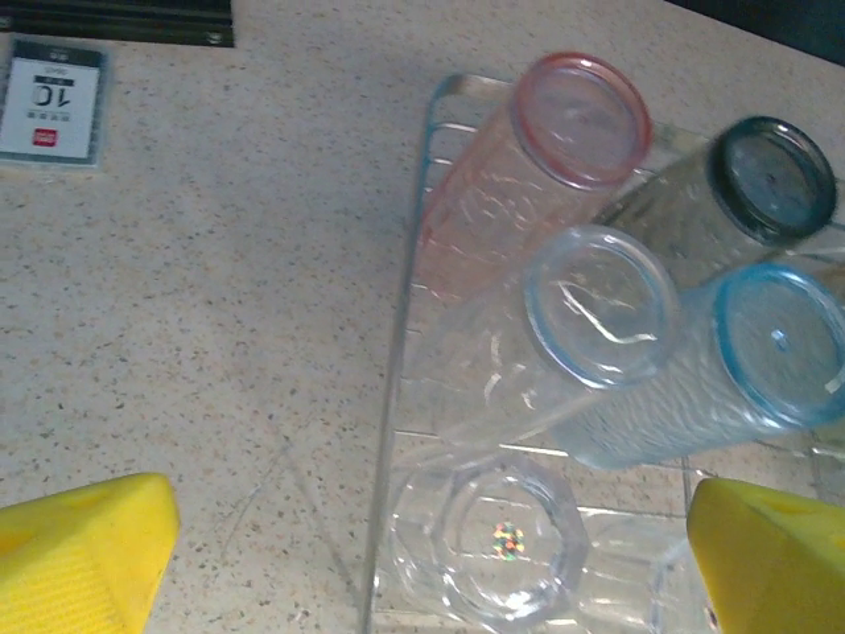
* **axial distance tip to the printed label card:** 26.1 centimetres.
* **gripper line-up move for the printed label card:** Left by 23.0 centimetres; up by 5.0 centimetres.
